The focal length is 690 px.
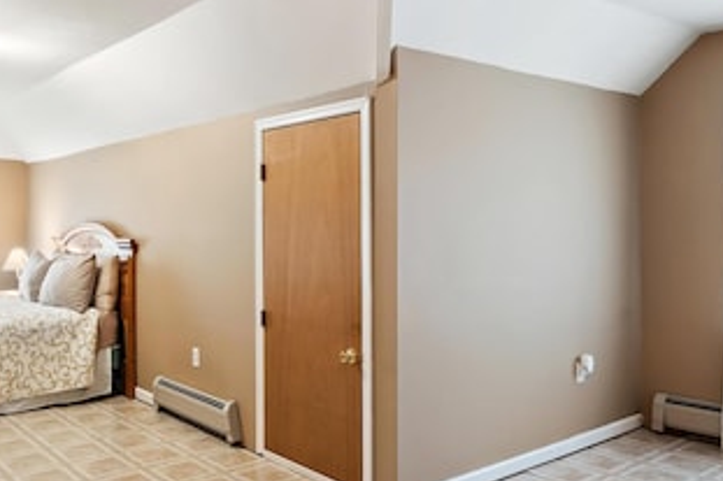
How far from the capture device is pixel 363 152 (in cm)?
338

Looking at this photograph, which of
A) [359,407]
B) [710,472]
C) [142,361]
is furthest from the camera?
[142,361]

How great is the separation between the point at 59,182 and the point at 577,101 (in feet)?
15.8

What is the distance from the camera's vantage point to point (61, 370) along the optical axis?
15.9 feet

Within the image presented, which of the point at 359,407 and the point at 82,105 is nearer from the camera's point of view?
the point at 359,407

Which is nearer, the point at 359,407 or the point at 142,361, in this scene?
the point at 359,407

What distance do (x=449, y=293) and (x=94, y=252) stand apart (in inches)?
131

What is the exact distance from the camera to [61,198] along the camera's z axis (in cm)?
648

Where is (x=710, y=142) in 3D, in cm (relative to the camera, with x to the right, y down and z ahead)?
(211, -60, 458)

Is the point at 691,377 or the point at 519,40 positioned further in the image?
the point at 691,377

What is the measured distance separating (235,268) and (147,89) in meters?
1.39

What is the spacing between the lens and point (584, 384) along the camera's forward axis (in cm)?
439

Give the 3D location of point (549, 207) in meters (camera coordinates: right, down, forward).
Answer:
(1.05, -0.19, 4.16)

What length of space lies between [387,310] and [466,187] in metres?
0.79

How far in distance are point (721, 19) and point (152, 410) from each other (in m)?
4.42

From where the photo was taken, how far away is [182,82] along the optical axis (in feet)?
13.8

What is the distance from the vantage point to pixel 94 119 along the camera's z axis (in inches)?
210

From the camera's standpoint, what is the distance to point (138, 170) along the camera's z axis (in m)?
5.15

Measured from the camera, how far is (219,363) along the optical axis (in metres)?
4.34

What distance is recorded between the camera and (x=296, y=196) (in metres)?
3.77

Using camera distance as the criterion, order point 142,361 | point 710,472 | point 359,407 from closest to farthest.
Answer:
point 359,407 → point 710,472 → point 142,361

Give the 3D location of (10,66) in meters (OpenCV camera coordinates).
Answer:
(-2.54, -1.26, 4.69)

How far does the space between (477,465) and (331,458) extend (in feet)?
2.48
